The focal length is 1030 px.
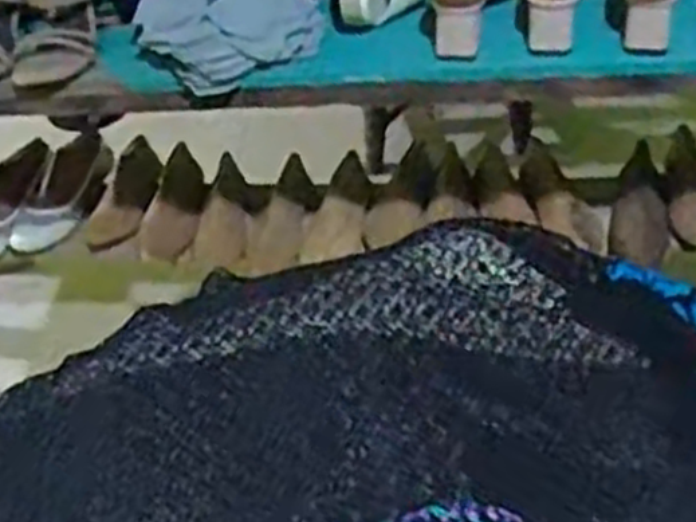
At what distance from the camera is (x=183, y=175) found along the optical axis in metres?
1.623

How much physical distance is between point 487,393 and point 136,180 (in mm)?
969

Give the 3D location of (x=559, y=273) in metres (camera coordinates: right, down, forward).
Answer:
(0.187, 0.011, 0.918)

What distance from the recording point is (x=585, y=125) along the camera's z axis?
207.7 centimetres

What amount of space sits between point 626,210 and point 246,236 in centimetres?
55.6

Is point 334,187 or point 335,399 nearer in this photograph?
point 335,399

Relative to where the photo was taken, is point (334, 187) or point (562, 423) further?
point (334, 187)

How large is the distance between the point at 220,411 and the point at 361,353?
0.114 m

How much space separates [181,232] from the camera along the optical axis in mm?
1576

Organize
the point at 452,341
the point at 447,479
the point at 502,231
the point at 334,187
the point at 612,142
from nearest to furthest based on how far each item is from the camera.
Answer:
1. the point at 447,479
2. the point at 452,341
3. the point at 502,231
4. the point at 334,187
5. the point at 612,142

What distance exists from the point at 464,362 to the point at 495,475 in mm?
94

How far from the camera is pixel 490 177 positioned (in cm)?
159.6

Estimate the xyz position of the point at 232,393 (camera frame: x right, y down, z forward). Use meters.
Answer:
(-0.087, 0.100, 0.779)

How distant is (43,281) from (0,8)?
80.9 cm

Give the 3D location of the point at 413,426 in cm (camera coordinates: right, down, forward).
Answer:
(4.8, 12.0, 74.9)

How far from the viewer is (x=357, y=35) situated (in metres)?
1.202

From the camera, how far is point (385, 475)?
0.723m

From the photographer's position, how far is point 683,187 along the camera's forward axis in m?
1.565

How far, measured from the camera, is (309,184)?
5.189ft

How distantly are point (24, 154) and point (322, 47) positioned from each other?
64.7 cm

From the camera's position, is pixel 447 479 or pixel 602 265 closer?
pixel 447 479

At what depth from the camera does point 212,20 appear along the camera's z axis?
115.9cm

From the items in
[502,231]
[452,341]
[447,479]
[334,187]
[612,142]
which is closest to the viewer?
[447,479]
